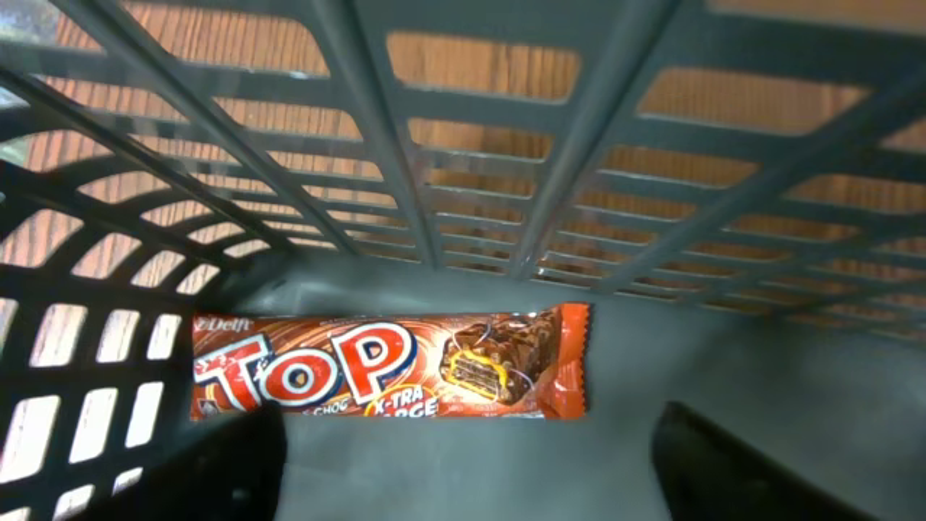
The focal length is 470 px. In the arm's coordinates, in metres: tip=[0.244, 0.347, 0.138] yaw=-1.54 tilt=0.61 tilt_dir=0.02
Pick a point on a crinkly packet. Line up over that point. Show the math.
Crinkly packet: at (486, 363)
Going straight down, the gripper lands at: (462, 378)
Gap right in the image ≈ 0.010 m
Gap up in the image ≈ 0.007 m
Image right, in the arm's axes = (cos(yaw), sin(yaw)) = (cos(-1.54), sin(-1.54)) = (0.031, -1.000)
Image up, in the arm's axes = (-sin(yaw), cos(yaw)) = (1.000, 0.031)
Move = gap right × image right + gap up × image up = 0.010 × (0.031, -1.000) + 0.007 × (1.000, 0.031) = (0.007, -0.010) m
New position = tip + move = (0.244, 0.347) + (0.007, -0.010) = (0.251, 0.337) m
Length of the move = √(0.007² + (-0.010)²) = 0.012 m
Lined up before the move (within 0.02 m)? 0.012 < 0.02, so yes
